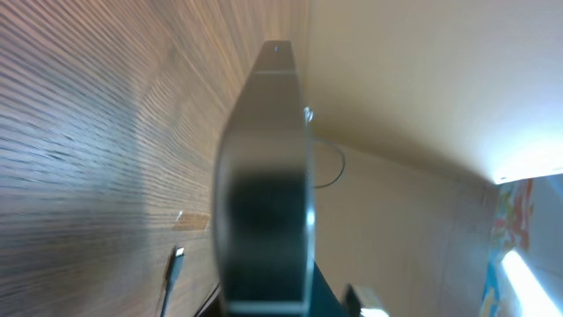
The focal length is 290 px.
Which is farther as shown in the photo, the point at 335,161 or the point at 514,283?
the point at 514,283

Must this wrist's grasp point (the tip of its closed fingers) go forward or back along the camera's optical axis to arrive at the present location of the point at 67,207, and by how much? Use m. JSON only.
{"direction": "forward", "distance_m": 0.023}

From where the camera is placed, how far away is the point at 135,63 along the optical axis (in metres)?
0.131

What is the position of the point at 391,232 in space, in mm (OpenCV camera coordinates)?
(388, 257, 1008)

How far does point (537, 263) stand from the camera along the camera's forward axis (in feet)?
7.554

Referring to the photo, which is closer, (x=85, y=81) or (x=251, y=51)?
(x=85, y=81)

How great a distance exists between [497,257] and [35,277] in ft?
10.049

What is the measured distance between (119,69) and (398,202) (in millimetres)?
1049

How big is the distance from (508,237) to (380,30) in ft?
8.968

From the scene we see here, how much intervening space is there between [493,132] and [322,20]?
1.630 ft

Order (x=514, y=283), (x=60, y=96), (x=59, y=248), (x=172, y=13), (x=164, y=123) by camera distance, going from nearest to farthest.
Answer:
(x=60, y=96) → (x=59, y=248) → (x=172, y=13) → (x=164, y=123) → (x=514, y=283)

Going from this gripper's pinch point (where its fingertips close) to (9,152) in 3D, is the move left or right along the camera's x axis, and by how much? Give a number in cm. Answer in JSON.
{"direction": "left", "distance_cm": 8.6}

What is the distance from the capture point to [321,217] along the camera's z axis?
104.0 centimetres

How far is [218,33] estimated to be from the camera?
20.2cm

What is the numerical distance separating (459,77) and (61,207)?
616mm

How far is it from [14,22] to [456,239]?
46.53 inches

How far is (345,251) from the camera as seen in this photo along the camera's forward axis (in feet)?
3.297

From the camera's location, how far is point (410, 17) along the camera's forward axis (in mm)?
435

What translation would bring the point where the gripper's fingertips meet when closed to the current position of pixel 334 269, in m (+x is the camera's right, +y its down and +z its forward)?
(0.184, 0.349, 0.899)

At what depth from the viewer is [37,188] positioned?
0.103 metres

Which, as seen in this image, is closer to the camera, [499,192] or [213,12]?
[213,12]

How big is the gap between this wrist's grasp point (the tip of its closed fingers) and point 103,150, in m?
0.095

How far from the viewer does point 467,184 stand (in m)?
1.026

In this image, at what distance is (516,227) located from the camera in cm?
239.7

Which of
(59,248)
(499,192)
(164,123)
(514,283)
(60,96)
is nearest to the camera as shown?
(60,96)

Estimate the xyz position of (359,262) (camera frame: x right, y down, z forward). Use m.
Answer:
(0.268, 0.361, 0.992)

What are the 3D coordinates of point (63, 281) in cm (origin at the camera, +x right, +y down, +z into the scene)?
(-10.0, 5.6, 12.9)
